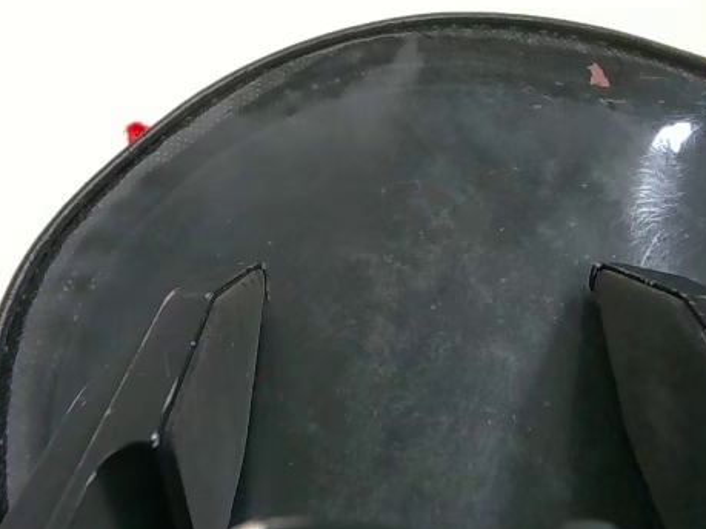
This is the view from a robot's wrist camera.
> Judge whether the spot at pixel x=169, y=362 lies more than 90 millimetres away from the camera. Write 1 for yes and 0 for no.
0
> Which object has the greater depth, the spot at pixel x=260, y=329 or the spot at pixel x=166, y=348?
The spot at pixel x=260, y=329
> how far between the spot at pixel x=62, y=336 and the spot at pixel x=166, y=348
Approx. 48 millimetres
> I'd like the distance from the camera to the spot at pixel x=454, y=282.
Approx. 113 millimetres
> Where along the depth axis is the spot at pixel x=280, y=113, counting from the camera?
Approx. 139 millimetres
